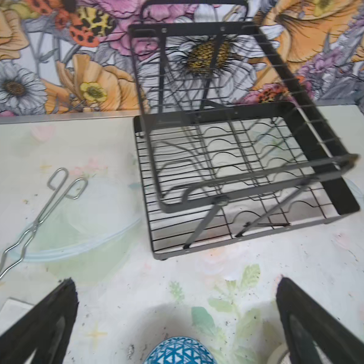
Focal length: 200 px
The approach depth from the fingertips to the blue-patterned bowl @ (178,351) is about 8.0 centimetres.
